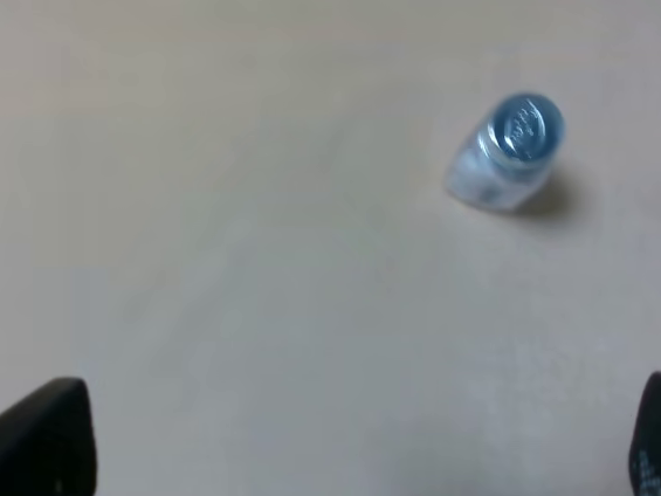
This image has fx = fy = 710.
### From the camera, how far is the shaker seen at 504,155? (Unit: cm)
30.9 centimetres

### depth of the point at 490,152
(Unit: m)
0.316 metres

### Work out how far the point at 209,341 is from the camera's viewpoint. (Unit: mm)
355 millimetres

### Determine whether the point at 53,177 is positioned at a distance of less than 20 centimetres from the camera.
no

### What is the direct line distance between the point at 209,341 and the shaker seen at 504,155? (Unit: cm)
16.7 centimetres

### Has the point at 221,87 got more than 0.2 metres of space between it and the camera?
yes

